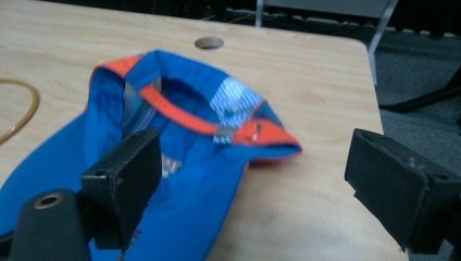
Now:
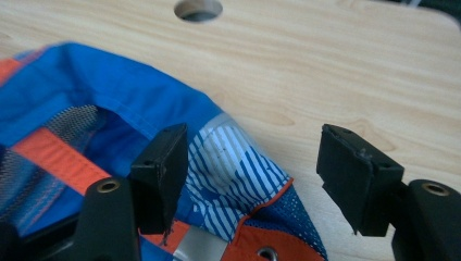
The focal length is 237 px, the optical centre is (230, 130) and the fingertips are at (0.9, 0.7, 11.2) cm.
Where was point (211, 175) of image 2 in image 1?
[229, 102]
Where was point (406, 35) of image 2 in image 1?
[334, 51]
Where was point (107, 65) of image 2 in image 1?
[176, 59]
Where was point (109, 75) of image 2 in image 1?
[177, 63]
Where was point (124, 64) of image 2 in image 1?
[183, 60]
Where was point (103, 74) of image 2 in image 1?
[175, 62]
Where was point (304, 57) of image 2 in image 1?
[275, 63]
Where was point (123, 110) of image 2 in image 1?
[184, 78]
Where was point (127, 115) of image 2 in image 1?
[186, 80]
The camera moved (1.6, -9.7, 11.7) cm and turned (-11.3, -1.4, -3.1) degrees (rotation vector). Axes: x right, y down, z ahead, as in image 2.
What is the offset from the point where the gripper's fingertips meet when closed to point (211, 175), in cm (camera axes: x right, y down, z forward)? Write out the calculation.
In image 1: (229, 102)
Lens distortion: small
Corrected for the turn = (229, 102) rotated by (11.3, 1.4, 3.1) degrees = (238, 53)
Disparity in y = 53 - 175 = -122 px
Pixels from centre = 53 - 130 = -77 px
Depth = (focal length × move down - pixels from centre × move ahead) / disparity = (237 × (-9.7) - (-77) × 11.7) / (-122) = (-2298.9 - (-900.9)) / (-122) = -1398 / (-122) = 11.5 cm
Right of the camera = (x - centre x) × depth / focal length = (211 - 230) × 11.5 / 237 = -0.9 cm
Down from the camera = (y - centre y) × depth / focal length = (175 - 130) × 11.5 / 237 = 2.2 cm
From the fingertips = (right, down, depth) - fingertips = (-0.9, 2.2, 11.5) - (0.9, 0.7, 11.2) = (-1.8, 1.5, 0.3) cm
Would the fingertips close on that exact spot? maybe
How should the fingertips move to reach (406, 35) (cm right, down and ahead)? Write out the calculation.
In image 1: (334, 51)
Lens distortion: small
Corrected for the turn = (334, 51) rotated by (11.3, 1.4, 3.1) degrees = (357, 0)
Disparity in x = 357 - 406 = -49 px
Pixels from centre = 357 - 230 = 127 px
Depth = (focal length × move right - pixels from centre × move ahead) / disparity = (237 × 1.6 - 127 × 11.7) / (-49) = (379.2 - 1485.9) / (-49) = -1106.7 / (-49) = 22.6 cm
Right of the camera ≈ 16.9 cm
Down from the camera ≈ -9.2 cm
From the fingertips = (right, down, depth) - fingertips = (16.9, -9.2, 22.6) - (0.9, 0.7, 11.2) = (16.0, -9.9, 11.4) cm
Would the fingertips close on that exact spot? no
